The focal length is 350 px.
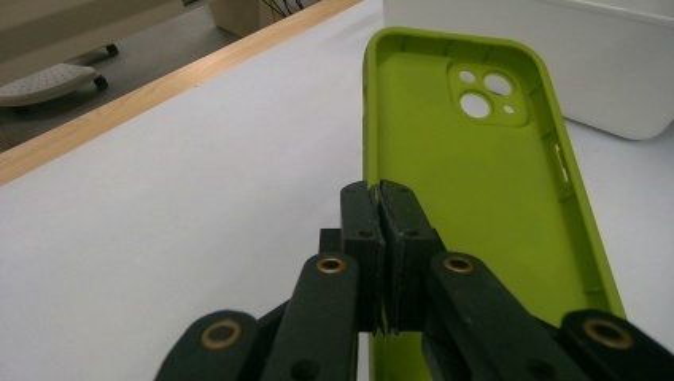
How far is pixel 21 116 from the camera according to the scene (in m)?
1.515

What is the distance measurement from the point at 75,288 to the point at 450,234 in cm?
25.3

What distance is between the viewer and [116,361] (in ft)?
0.646

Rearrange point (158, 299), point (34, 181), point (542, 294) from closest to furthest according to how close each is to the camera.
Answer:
point (542, 294), point (158, 299), point (34, 181)

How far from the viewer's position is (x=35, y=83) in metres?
1.481

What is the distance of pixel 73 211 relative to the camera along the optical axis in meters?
0.277

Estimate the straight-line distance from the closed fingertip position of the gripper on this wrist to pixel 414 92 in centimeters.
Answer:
5.1

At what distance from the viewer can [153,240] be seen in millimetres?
251

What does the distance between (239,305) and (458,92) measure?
173 millimetres

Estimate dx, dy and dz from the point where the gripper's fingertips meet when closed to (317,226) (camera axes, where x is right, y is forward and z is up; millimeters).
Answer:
(-24, 133, -18)

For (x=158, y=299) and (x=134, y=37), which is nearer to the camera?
(x=158, y=299)

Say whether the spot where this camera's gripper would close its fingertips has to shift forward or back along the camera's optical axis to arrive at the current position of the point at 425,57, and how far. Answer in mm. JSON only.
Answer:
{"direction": "forward", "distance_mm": 28}

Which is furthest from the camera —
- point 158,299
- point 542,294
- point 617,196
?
point 617,196

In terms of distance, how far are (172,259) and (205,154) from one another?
0.106 metres

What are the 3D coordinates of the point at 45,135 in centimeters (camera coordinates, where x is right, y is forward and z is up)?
(-33.0, 38.7, 6.2)

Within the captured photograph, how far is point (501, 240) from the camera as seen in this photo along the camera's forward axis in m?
0.099

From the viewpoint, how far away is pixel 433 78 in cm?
13.6

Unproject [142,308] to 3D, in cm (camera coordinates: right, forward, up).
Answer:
(-12.4, 21.7, -7.5)

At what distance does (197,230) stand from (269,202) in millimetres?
56

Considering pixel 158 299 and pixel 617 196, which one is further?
pixel 617 196

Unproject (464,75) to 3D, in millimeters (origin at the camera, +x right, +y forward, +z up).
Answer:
(53, 143, 48)

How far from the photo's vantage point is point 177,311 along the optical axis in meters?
0.213

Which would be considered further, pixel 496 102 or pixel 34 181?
pixel 34 181

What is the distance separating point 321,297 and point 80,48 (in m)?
1.477

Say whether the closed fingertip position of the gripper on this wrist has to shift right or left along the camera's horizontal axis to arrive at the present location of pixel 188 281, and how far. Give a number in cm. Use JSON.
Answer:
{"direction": "left", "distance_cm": 10.8}

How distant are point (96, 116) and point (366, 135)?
42.0 centimetres

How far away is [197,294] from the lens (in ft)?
0.722
